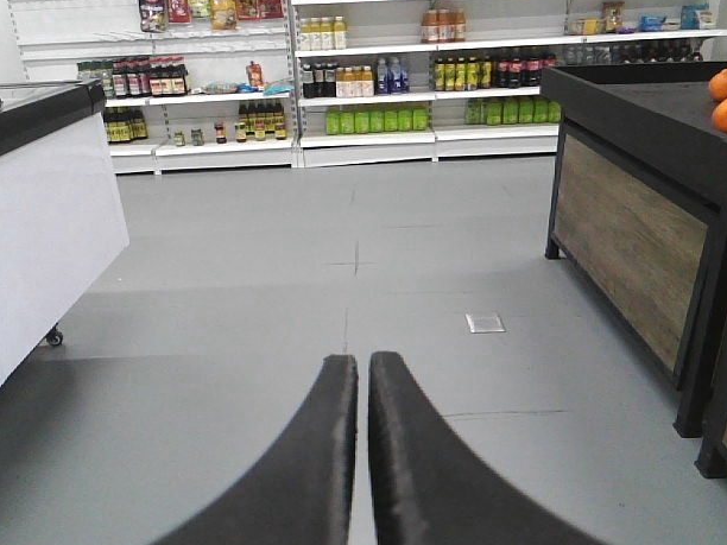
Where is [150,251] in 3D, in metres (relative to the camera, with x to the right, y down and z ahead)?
(-0.985, -0.099, 2.716)

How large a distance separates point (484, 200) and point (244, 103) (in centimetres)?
187.3

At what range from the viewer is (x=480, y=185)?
341.5 cm

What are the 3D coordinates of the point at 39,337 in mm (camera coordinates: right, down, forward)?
(-750, 151, 1375)

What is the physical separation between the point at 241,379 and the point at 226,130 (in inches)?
106.69

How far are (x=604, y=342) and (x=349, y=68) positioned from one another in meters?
2.595

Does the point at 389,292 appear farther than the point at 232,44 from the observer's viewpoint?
No

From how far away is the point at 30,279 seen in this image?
133.9cm

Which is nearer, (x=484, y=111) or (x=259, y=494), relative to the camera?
(x=259, y=494)

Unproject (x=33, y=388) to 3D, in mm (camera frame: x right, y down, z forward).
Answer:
(-981, 346, 1773)

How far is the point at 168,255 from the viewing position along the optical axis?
2.664 m

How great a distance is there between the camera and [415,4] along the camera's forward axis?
151.53 inches

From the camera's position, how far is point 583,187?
2.019 m

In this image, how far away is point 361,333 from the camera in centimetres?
198.3

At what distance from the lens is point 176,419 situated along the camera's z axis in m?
1.617

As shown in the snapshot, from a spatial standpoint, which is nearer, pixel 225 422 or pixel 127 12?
pixel 225 422

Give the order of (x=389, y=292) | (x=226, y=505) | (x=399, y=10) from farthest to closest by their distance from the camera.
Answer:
(x=399, y=10) → (x=389, y=292) → (x=226, y=505)

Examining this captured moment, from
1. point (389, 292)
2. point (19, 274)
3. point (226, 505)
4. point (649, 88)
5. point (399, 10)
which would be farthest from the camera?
point (399, 10)

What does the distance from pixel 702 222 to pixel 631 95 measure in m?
0.514

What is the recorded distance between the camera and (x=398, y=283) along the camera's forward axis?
231.1cm

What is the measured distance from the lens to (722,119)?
136.9 centimetres

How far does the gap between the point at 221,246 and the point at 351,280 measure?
742 mm

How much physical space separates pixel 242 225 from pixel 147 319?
97.6cm
